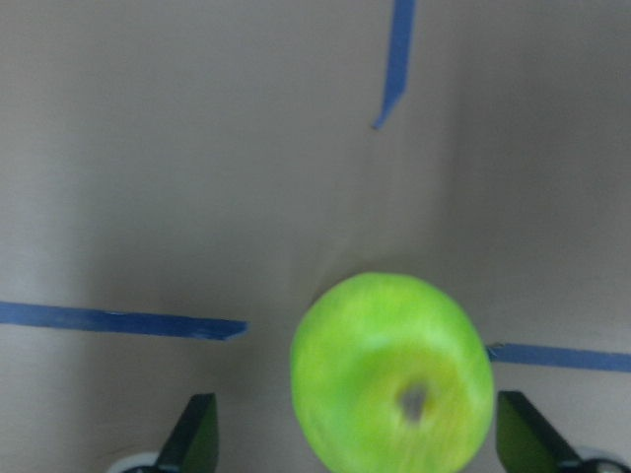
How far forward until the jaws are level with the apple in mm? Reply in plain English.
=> The fingertips would come level with the apple after a forward move of 16 millimetres.
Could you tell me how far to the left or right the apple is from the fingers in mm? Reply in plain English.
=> In the left-right direction, the apple is displaced from the claw by 16 millimetres to the right.
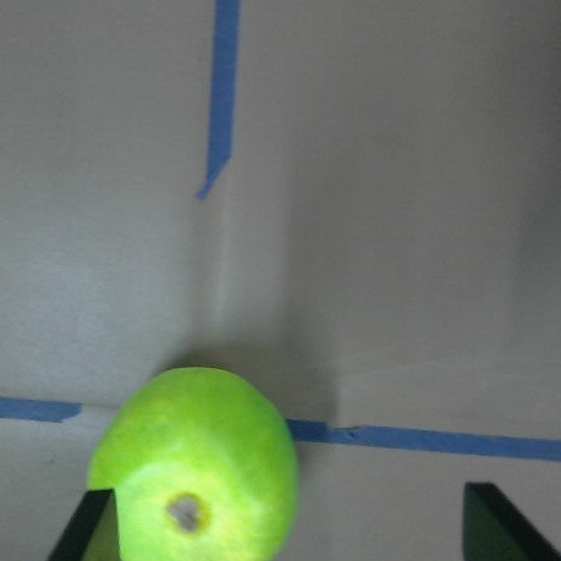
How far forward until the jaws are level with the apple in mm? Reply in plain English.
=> The fingertips would come level with the apple after a forward move of 29 millimetres.
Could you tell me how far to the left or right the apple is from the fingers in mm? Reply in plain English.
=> In the left-right direction, the apple is displaced from the claw by 28 millimetres to the left.
